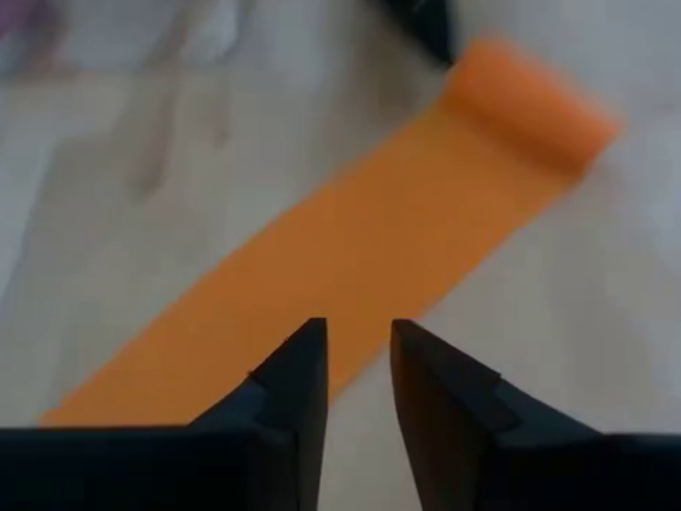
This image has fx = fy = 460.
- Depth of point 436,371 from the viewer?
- It's 0.077 metres away.
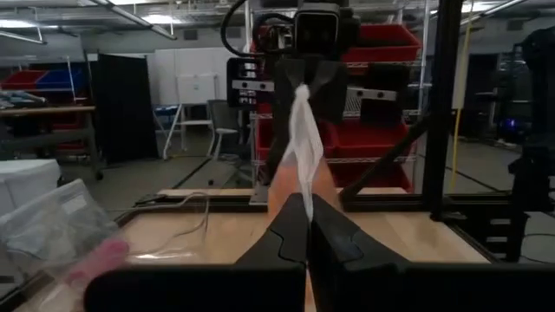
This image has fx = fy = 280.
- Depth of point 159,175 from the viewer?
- It's 3.864 metres away.
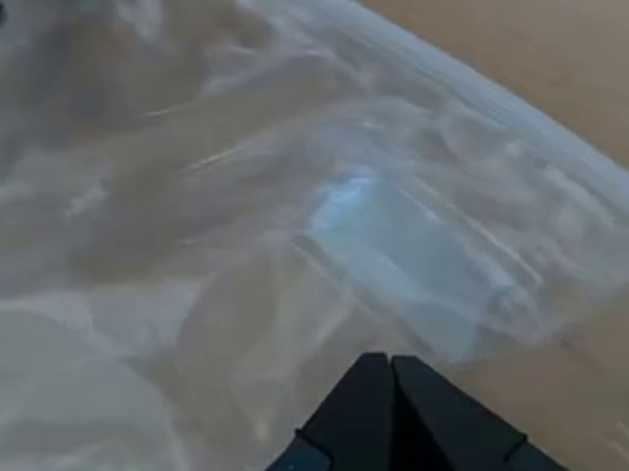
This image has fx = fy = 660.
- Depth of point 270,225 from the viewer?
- It's 0.145 metres away.
